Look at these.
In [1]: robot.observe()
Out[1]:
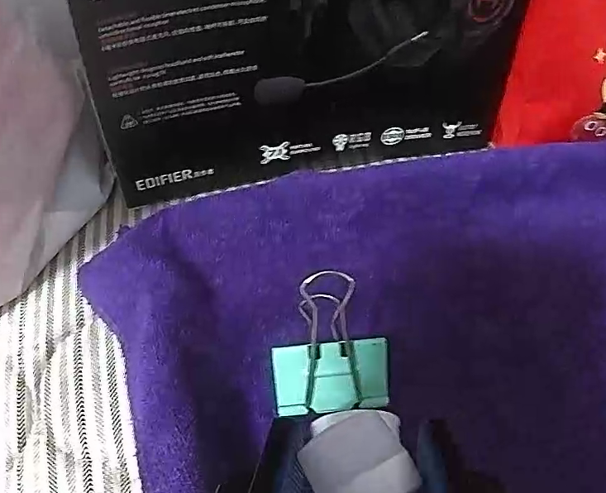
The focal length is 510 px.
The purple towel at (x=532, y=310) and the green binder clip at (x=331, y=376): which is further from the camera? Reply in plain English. That would be the purple towel.
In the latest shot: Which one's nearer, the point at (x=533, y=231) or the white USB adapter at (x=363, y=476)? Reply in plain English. The white USB adapter at (x=363, y=476), by the look of it.
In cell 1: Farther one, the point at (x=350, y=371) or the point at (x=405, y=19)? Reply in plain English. I'd go with the point at (x=405, y=19).
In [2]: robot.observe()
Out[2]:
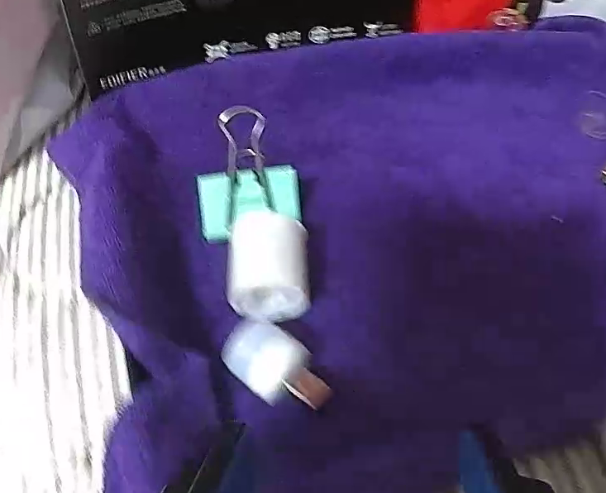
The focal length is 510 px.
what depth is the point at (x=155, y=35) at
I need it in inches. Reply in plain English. I'd estimate 10.5 inches.
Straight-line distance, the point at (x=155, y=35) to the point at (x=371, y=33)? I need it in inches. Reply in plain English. approx 5.3 inches
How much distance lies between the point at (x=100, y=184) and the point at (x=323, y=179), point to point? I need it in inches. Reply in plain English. My estimate is 4.1 inches.
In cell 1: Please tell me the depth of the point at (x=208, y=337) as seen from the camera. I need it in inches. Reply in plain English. 7.4 inches.
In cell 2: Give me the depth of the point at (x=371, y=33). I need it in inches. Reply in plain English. 12.1 inches.
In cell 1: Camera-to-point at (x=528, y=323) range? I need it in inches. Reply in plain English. 8.0 inches.
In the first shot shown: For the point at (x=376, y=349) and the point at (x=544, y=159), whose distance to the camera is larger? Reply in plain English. Looks like the point at (x=544, y=159).
